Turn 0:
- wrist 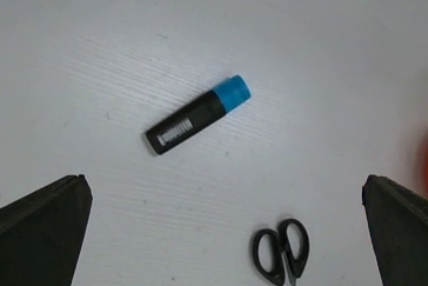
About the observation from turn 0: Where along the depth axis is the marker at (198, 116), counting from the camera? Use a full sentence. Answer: From the look of it, the marker at (198, 116) is 0.411m from the camera.
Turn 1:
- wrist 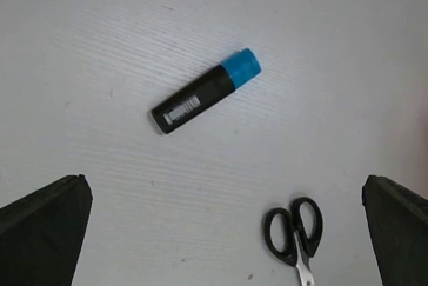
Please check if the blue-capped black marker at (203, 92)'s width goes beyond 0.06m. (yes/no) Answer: no
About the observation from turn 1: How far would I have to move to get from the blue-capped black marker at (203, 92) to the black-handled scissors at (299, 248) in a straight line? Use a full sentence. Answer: The vector from the blue-capped black marker at (203, 92) to the black-handled scissors at (299, 248) has a length of 0.180m.
